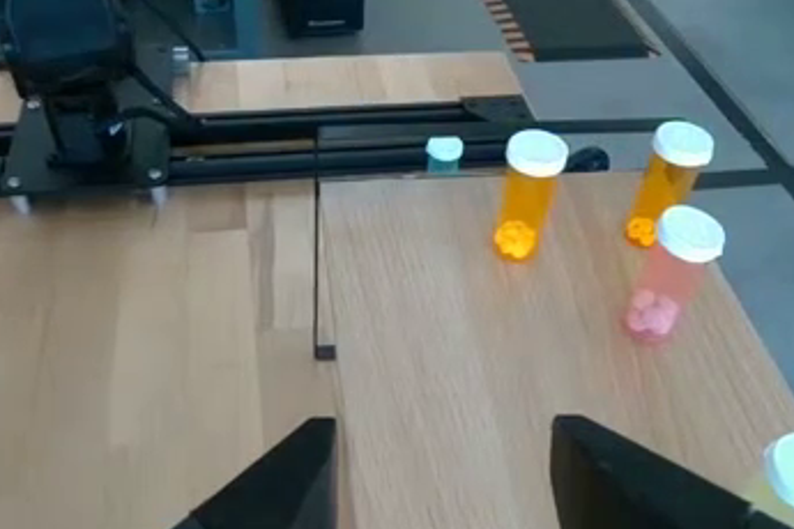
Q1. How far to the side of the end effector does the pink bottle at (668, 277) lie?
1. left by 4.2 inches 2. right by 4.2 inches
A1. 2

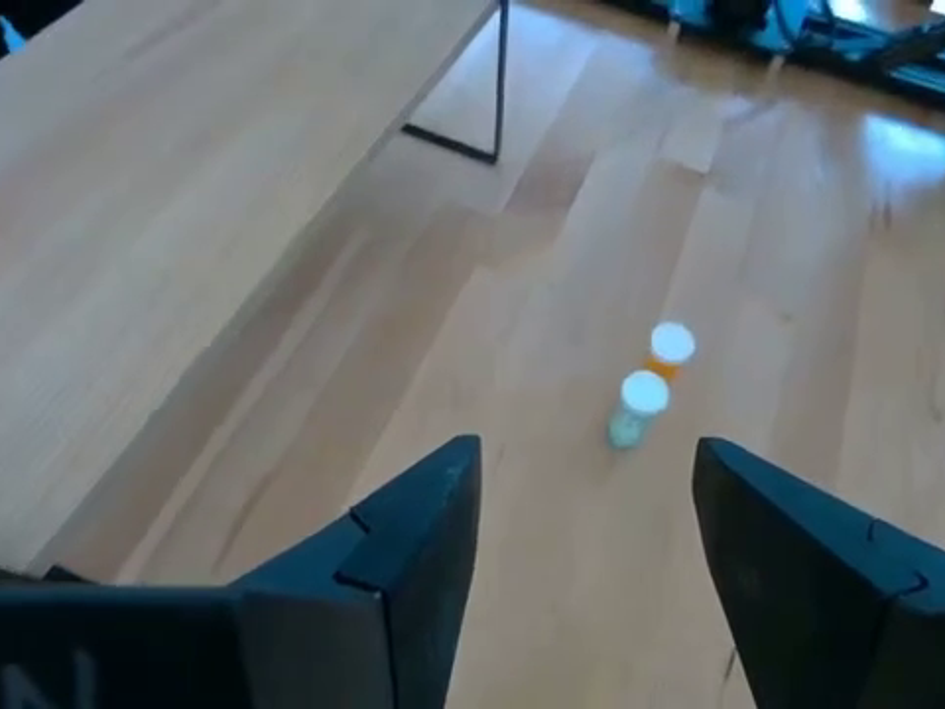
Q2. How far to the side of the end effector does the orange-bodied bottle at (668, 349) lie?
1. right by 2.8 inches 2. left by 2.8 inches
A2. 1

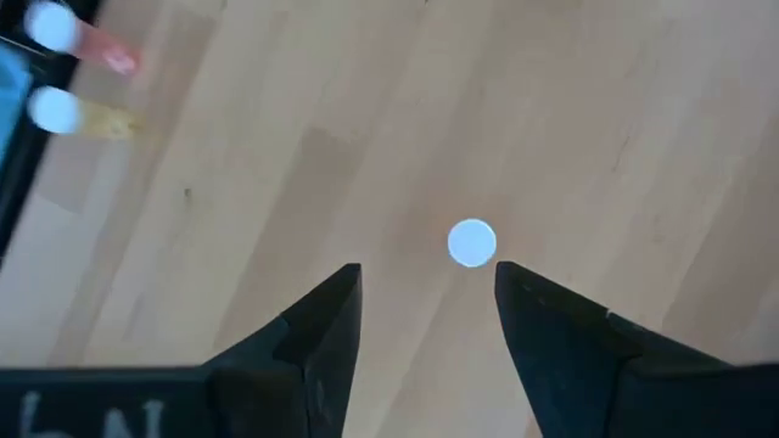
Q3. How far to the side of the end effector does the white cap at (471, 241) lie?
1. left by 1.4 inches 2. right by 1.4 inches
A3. 2

